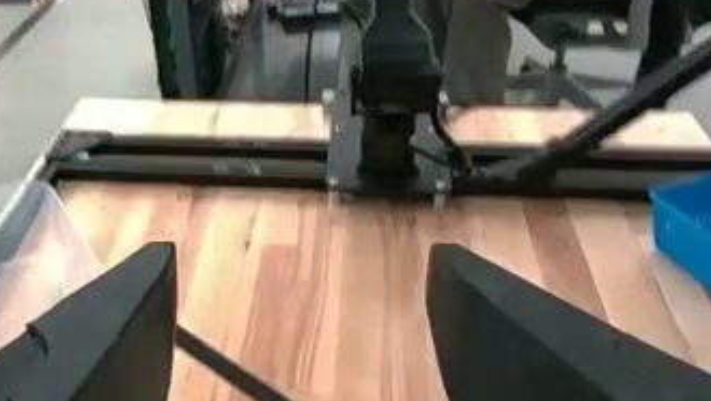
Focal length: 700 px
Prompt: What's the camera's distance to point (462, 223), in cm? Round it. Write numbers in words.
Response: seventy-two centimetres

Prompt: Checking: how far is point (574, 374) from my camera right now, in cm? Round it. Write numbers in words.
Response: seven centimetres

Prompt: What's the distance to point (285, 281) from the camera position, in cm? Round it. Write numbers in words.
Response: sixty-four centimetres

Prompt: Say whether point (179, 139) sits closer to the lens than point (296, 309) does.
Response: no

